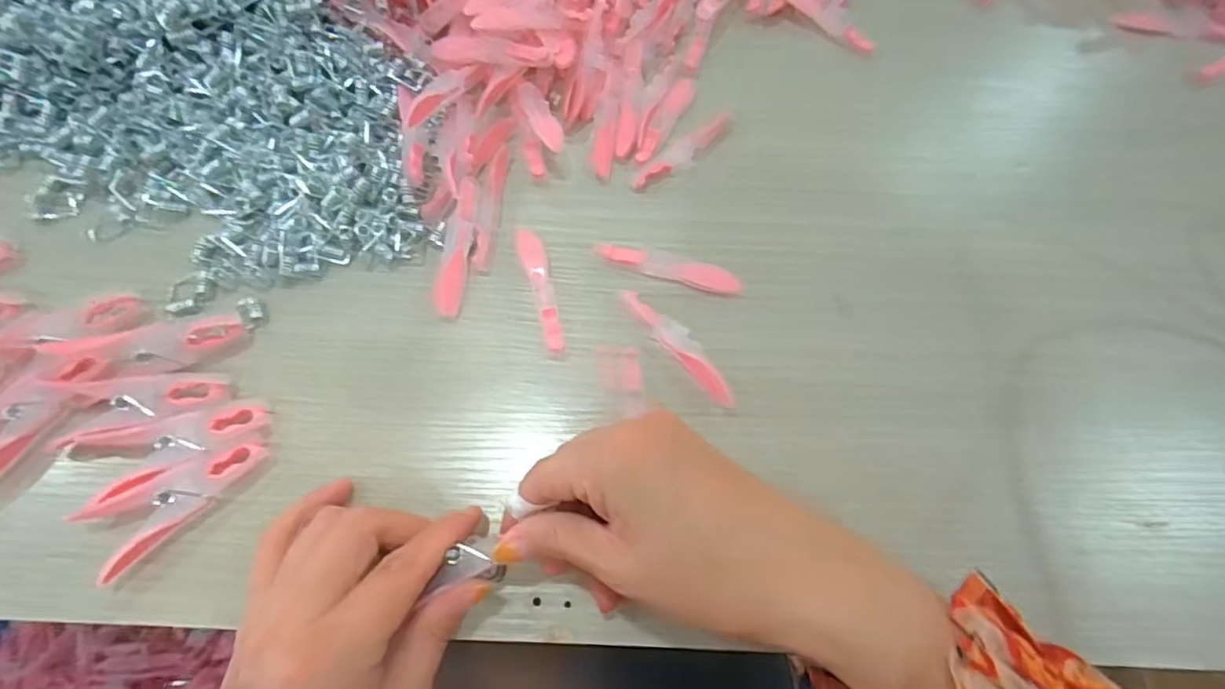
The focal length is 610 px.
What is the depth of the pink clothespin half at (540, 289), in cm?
32.0
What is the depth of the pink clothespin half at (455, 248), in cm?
32.6
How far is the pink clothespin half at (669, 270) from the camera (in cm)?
32.6
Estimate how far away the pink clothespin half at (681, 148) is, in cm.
35.7
